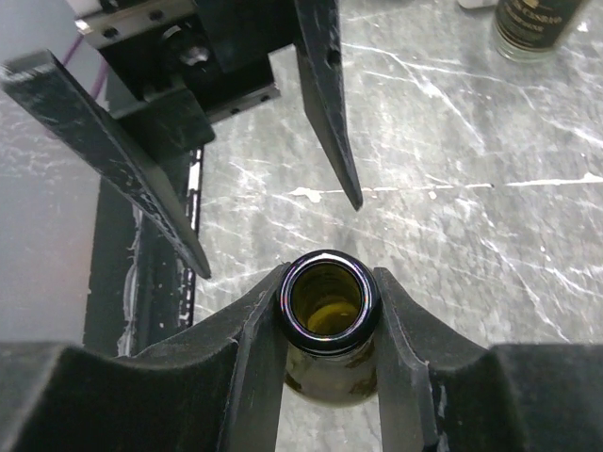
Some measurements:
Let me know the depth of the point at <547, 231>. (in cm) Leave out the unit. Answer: 38.7
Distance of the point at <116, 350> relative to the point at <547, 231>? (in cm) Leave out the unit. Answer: 46.3
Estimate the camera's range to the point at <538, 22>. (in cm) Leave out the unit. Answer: 36.0
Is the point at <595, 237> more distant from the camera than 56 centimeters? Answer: no
